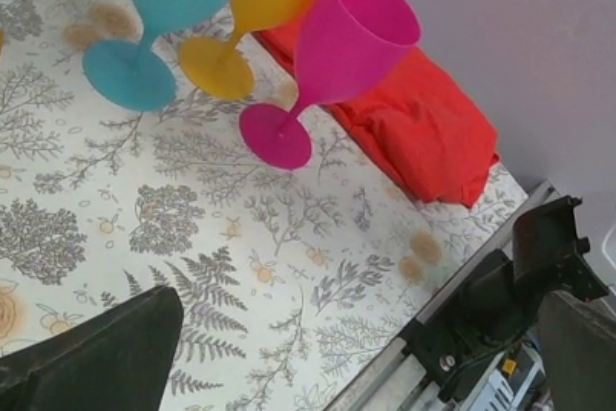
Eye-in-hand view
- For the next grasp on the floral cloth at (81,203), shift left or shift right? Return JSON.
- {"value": "left"}
